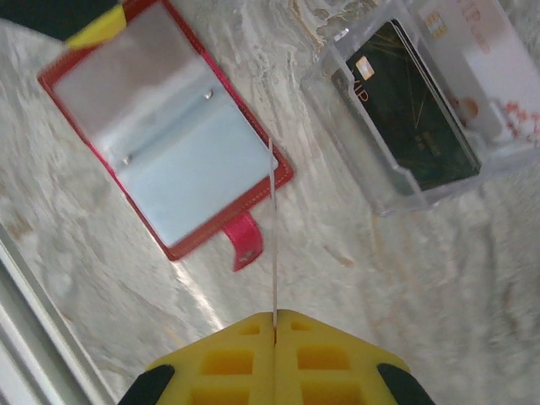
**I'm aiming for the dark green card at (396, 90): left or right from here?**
right

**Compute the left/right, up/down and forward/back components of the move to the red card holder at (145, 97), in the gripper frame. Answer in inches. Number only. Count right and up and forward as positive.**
[-3.3, 1.7, 6.1]

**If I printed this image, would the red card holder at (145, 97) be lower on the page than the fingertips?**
no

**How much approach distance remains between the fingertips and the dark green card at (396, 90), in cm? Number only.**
11.1

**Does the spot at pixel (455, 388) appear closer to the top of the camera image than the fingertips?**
no

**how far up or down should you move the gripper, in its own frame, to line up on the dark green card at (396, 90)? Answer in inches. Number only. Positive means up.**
2.0

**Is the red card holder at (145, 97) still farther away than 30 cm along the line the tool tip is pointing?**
no

